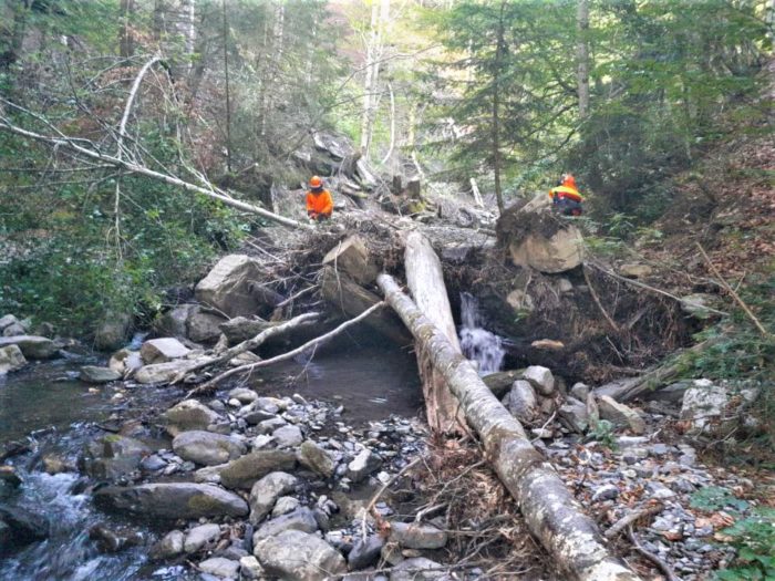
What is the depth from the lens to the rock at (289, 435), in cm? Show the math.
Edges: (272, 435), (303, 435)
Physical size parallel to the image plane ≈ 33.3 cm
Apparent size = 303 - 272 = 31 px
Focal length ≈ 520 px
Distance = focal length · physical size / apparent size = 520 · 33.3 / 31 = 558.6 cm
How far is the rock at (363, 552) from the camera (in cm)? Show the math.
Edges: (347, 562), (384, 542)
Physical size parallel to the image plane ≈ 30.2 cm
Apparent size = √((384 - 347)² + (562 - 542)²) = 42 px
Distance = focal length · physical size / apparent size = 520 · 30.2 / 42 = 373.9 cm
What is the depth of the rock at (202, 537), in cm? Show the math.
Edges: (183, 550), (220, 527)
Physical size parallel to the image plane ≈ 33.8 cm
Apparent size = √((220 - 183)² + (550 - 527)²) = 44 px
Distance = focal length · physical size / apparent size = 520 · 33.8 / 44 = 399.5 cm
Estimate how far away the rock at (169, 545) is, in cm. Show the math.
Edges: (152, 559), (184, 534)
Physical size parallel to the image plane ≈ 31.0 cm
Apparent size = √((184 - 152)² + (559 - 534)²) = 41 px
Distance = focal length · physical size / apparent size = 520 · 31.0 / 41 = 393.2 cm
